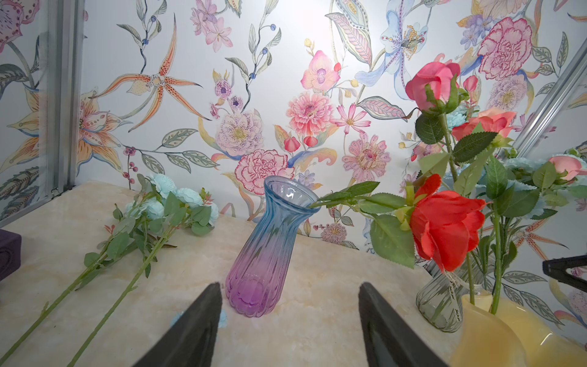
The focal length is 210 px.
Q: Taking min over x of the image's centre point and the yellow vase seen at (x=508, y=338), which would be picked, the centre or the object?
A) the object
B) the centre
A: B
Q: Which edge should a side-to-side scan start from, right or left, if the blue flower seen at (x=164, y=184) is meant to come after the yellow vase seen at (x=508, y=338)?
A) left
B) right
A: B
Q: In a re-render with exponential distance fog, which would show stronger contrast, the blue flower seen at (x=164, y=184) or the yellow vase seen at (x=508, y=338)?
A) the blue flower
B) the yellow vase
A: B
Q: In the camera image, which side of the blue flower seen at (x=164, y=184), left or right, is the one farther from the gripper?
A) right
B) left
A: B
